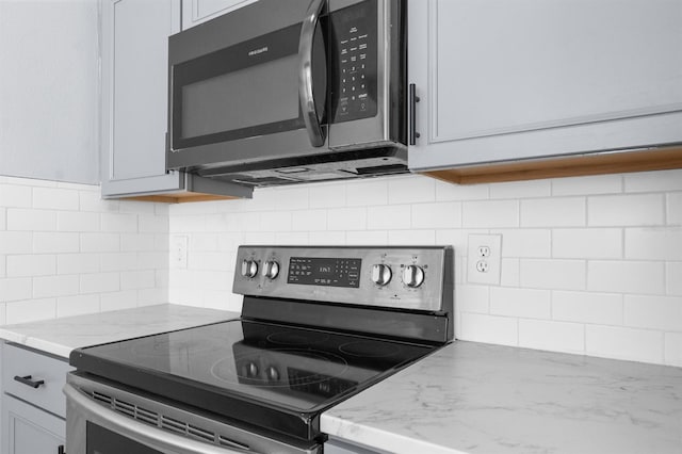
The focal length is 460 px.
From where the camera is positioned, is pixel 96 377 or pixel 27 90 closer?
pixel 96 377

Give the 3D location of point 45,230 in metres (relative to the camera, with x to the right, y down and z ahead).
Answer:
(-1.06, 0.01, 1.64)

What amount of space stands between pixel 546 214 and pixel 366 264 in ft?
1.69

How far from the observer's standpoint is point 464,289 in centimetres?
132

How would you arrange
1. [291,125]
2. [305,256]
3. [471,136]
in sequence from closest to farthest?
[471,136] < [291,125] < [305,256]

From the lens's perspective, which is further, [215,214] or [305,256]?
[215,214]

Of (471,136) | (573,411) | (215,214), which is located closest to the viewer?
(573,411)

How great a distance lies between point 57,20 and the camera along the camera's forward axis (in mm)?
1678

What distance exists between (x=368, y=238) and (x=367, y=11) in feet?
2.25

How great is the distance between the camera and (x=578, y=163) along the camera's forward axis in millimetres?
1058

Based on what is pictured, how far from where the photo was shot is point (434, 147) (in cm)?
104

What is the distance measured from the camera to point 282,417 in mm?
774

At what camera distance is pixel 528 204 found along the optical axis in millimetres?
1221

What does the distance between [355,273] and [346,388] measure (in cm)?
52

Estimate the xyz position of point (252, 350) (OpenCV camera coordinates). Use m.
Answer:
(-0.24, 0.33, 1.22)

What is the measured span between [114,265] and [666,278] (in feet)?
6.05

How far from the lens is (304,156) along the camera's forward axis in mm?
1229

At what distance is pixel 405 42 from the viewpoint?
1085mm

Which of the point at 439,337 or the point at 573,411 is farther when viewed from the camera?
the point at 439,337

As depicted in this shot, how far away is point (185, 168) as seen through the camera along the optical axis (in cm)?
149

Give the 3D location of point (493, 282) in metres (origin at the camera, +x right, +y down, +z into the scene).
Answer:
(0.42, 0.15, 1.26)

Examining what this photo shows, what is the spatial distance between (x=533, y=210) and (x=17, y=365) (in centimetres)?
161

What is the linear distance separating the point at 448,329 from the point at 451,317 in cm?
4
